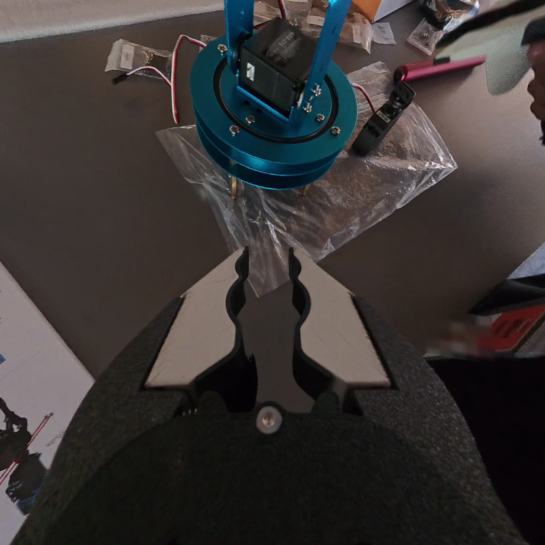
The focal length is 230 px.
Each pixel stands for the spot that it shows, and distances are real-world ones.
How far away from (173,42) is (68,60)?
0.106 meters

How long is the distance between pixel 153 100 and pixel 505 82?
1.147ft

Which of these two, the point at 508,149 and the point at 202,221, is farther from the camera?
the point at 508,149

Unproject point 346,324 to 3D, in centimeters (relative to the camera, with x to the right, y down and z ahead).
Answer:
(2.6, 1.8, 8.2)

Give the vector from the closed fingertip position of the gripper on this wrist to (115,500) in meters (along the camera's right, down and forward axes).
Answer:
(-0.028, 0.055, -0.112)

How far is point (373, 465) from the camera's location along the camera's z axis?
4.5 centimetres

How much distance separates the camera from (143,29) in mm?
252

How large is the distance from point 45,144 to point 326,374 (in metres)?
0.291

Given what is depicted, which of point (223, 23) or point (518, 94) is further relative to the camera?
point (518, 94)

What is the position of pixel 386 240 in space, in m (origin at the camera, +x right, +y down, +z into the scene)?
(0.117, -0.033, 0.236)

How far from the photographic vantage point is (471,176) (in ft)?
0.917

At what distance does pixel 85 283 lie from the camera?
17.9 cm

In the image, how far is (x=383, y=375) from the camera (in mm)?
65

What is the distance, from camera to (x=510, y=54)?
207 mm

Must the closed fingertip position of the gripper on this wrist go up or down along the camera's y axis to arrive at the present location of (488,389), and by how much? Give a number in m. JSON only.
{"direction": "down", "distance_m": 0.122}

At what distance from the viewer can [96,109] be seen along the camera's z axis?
0.714 feet

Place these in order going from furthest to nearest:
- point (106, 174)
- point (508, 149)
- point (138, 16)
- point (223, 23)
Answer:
point (508, 149)
point (223, 23)
point (138, 16)
point (106, 174)

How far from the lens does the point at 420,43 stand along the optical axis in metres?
0.329

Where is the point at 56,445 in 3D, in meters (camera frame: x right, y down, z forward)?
(-0.142, 0.114, 0.151)

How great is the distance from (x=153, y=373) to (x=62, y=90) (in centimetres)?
30.2

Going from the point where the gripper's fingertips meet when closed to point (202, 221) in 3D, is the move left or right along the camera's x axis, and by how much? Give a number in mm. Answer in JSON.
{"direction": "left", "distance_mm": 64}

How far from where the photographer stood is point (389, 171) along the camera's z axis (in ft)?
0.837

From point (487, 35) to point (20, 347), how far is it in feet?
1.488

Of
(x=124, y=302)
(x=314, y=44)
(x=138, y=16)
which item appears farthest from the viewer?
(x=138, y=16)

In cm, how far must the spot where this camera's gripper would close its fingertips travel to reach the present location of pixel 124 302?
12.6

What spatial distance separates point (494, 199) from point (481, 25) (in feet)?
0.570

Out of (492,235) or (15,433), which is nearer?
(15,433)
